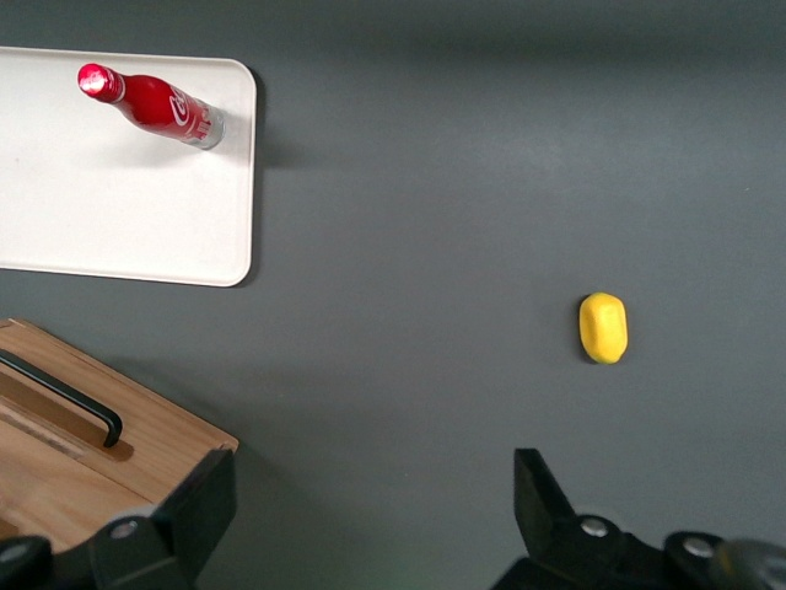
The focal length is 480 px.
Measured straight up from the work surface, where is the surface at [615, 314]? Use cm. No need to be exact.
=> 4
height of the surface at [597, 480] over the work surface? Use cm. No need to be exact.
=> 0
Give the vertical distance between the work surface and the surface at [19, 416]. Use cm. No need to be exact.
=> 18
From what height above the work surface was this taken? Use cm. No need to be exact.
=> 57
